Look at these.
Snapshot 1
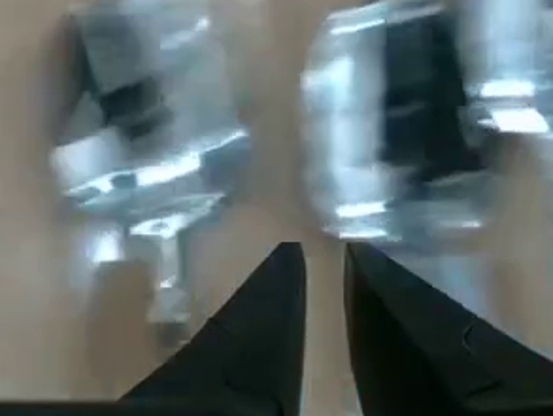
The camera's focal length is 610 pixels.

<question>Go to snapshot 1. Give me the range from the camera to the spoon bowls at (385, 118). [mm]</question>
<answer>131</answer>
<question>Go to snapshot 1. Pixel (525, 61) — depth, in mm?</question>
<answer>139</answer>
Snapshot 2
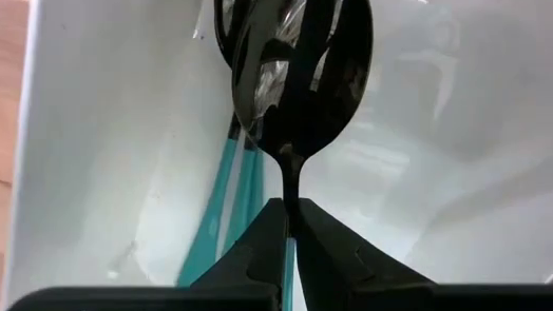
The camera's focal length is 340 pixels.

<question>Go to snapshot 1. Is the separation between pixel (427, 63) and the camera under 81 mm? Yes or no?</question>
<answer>No</answer>
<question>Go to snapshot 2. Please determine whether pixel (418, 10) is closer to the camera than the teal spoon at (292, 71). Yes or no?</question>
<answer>No</answer>
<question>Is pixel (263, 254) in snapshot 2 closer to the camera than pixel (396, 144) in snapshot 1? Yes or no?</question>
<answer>Yes</answer>
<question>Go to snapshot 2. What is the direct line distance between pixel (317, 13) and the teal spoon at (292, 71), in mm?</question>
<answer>17</answer>
